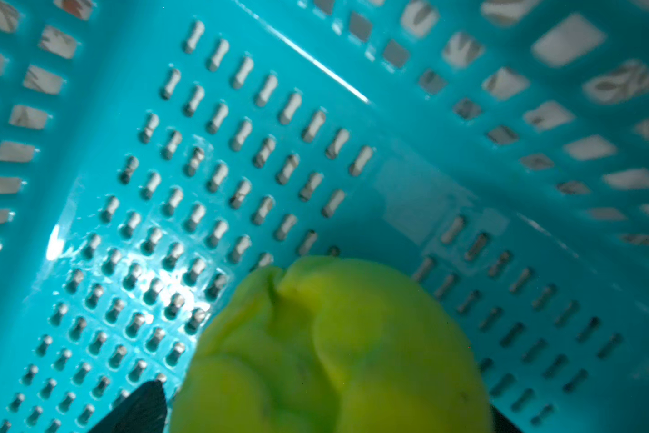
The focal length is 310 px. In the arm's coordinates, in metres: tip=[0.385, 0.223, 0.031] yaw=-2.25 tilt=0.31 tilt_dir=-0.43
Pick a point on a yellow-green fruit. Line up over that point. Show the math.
Yellow-green fruit: pixel (332, 400)
Spot straight below the gripper: (306, 364)
Gap right in the image ≈ 0.008 m
Gap up in the image ≈ 0.025 m (measured parallel to the ground, though from here the point appears below the landing spot)
Image right, in the arm's axes = (cos(yaw), sin(yaw)) = (cos(-2.25), sin(-2.25)) = (-0.628, -0.778)
Image up, in the arm's axes = (-sin(yaw), cos(yaw)) = (0.778, -0.628)
Move = gap right * image right + gap up * image up = 0.008 * (-0.628, -0.778) + 0.025 * (0.778, -0.628) = (0.014, -0.022) m
New position = tip + move = (0.385, 0.223) + (0.014, -0.022) = (0.399, 0.201) m
Distance to move = sqrt(0.014^2 + (-0.022)^2) = 0.026 m
Lined up before the move (within 0.02 m)? 0.026 >= 0.02, so no
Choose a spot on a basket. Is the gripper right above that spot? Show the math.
Basket: pixel (156, 126)
Spot straight below the gripper: (306, 364)
Gap right in the image ≈ -0.049 m
Gap up in the image ≈ 0.078 m
Image right, in the arm's axes = (cos(yaw), sin(yaw)) = (cos(-2.25), sin(-2.25)) = (-0.628, -0.778)
Image up, in the arm's axes = (-sin(yaw), cos(yaw)) = (0.778, -0.628)
Move = gap right * image right + gap up * image up = -0.049 * (-0.628, -0.778) + 0.078 * (0.778, -0.628) = (0.091, -0.011) m
New position = tip + move = (0.385, 0.223) + (0.091, -0.011) = (0.476, 0.212) m
Distance to move = sqrt(0.091^2 + (-0.011)^2) = 0.092 m
Lined up (within 0.02 m)? 0.092 >= 0.02, so no
